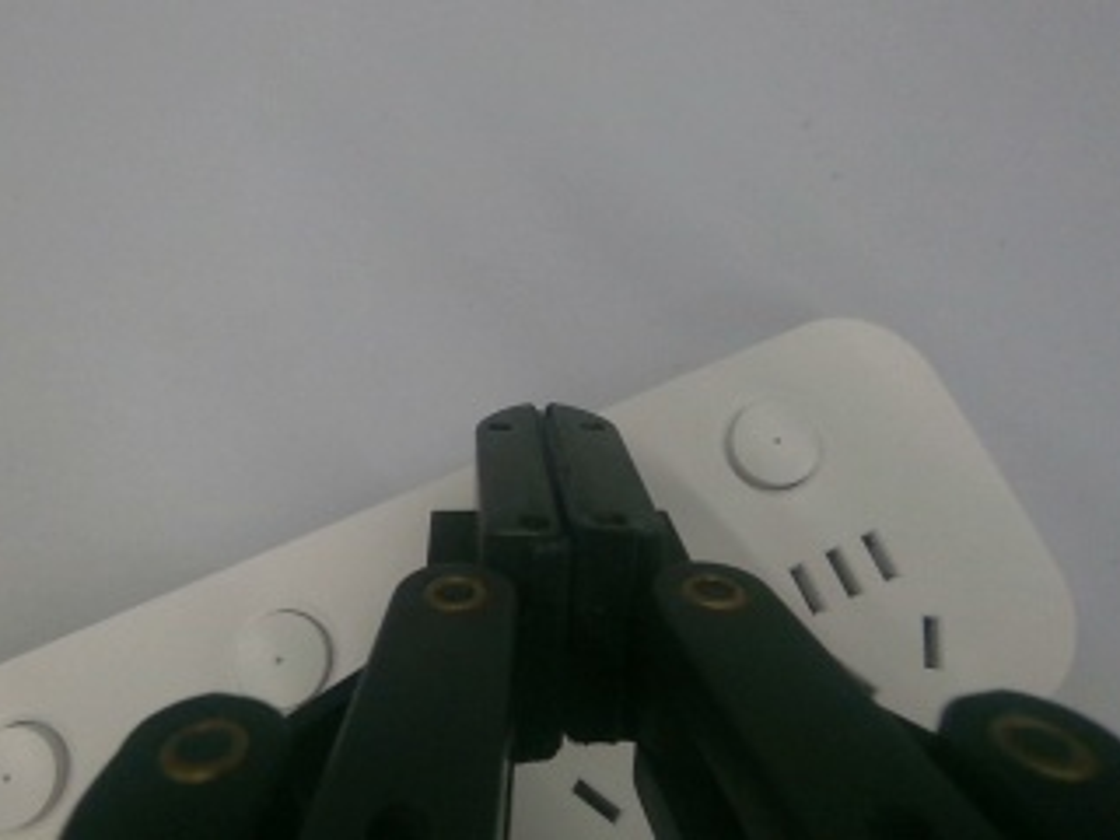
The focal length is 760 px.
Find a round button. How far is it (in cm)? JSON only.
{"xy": [771, 439], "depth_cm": 12.2}
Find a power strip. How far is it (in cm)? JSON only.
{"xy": [817, 463], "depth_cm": 12.0}
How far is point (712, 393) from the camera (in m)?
0.12
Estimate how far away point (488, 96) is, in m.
0.18
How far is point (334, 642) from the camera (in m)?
0.12
